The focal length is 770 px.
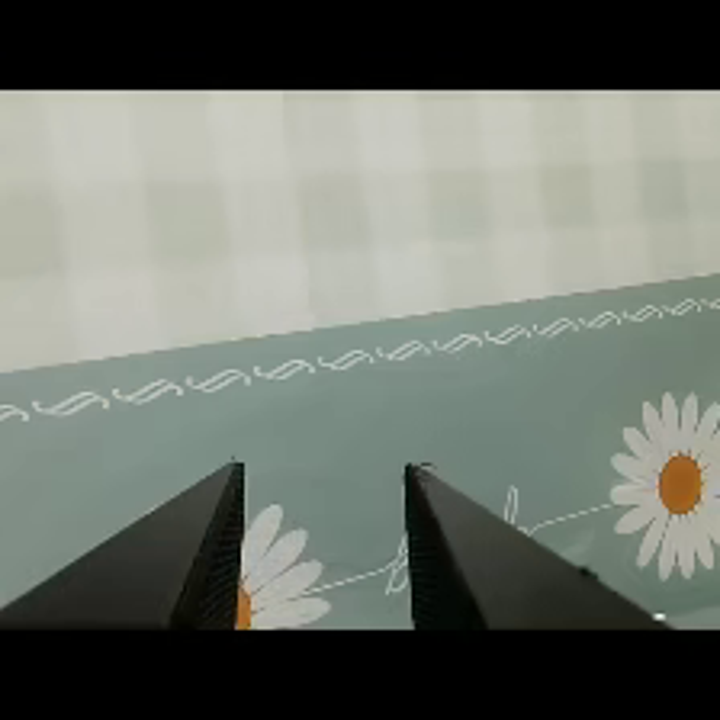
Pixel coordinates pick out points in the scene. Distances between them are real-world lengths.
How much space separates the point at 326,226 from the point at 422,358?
88 millimetres

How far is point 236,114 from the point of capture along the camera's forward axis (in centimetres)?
37.9

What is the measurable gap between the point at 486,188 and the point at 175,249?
18.4 centimetres

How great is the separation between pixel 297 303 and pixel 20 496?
157mm

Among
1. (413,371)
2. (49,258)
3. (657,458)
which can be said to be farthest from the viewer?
(657,458)

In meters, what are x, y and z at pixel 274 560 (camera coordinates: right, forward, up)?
(-0.030, 0.382, -0.093)

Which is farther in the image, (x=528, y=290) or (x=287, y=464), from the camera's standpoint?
(x=528, y=290)

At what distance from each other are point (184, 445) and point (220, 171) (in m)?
0.133

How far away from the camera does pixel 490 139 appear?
0.440 metres

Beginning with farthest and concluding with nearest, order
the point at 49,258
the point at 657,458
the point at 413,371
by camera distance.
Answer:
the point at 657,458, the point at 413,371, the point at 49,258

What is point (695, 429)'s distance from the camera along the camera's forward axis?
1.660 ft

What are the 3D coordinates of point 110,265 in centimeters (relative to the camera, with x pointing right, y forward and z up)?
(-10.2, 35.2, 4.9)

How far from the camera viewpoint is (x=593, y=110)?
1.547 ft

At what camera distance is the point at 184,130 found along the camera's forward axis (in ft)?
1.208

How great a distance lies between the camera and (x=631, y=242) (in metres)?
0.483

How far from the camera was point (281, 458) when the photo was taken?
1.262 ft

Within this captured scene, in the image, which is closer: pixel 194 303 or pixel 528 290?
pixel 194 303

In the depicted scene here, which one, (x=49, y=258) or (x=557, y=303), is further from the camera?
(x=557, y=303)

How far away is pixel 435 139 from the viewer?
1.396 feet

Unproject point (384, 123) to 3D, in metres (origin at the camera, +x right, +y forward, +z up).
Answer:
(0.026, 0.412, 0.133)

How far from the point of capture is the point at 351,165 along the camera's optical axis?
0.404m

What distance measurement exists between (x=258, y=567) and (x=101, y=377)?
0.119m

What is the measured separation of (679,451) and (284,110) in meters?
0.328
